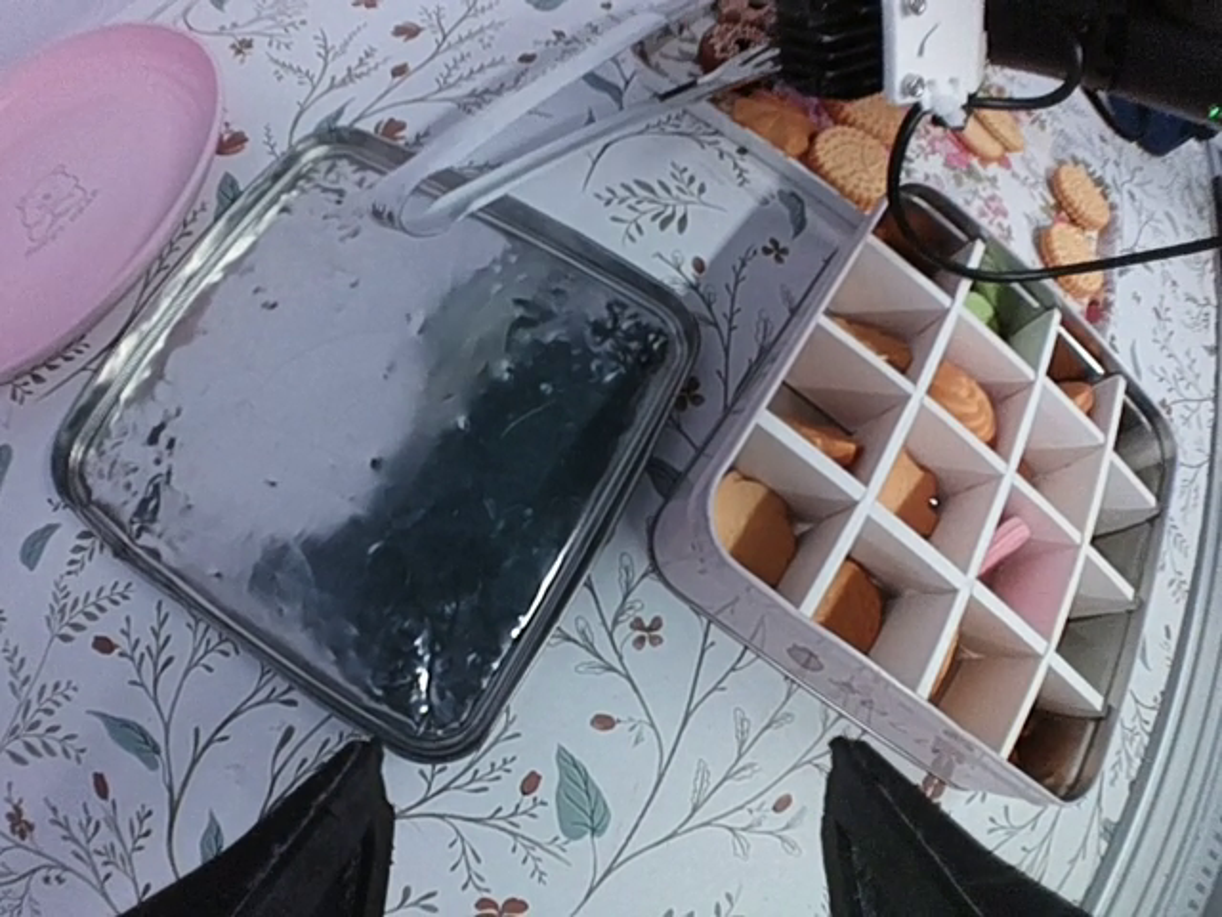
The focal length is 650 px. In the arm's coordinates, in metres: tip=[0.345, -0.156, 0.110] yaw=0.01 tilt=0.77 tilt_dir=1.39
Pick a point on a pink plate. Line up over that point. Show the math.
Pink plate: at (111, 113)
Where the gripper would land: (545, 713)
Offset right in the image: about -0.224 m
Offset up in the image: about 0.241 m
Image right, in the arm's axes = (cos(yaw), sin(yaw)) = (cos(0.01), sin(0.01)) = (1.000, 0.010)
Image up, in the arm's axes = (-sin(yaw), cos(yaw)) = (-0.010, 1.000)
Move = offset right * image right + offset up * image up = -0.224 * (1.000, 0.010) + 0.241 * (-0.010, 1.000) = (-0.226, 0.239) m
Target = tip + move = (0.345, -0.156) + (-0.226, 0.239) = (0.119, 0.083) m
Distance to move = sqrt((-0.226)^2 + 0.239^2) = 0.329 m
Lined up before the move (within 0.02 m)? 0.329 >= 0.02, so no
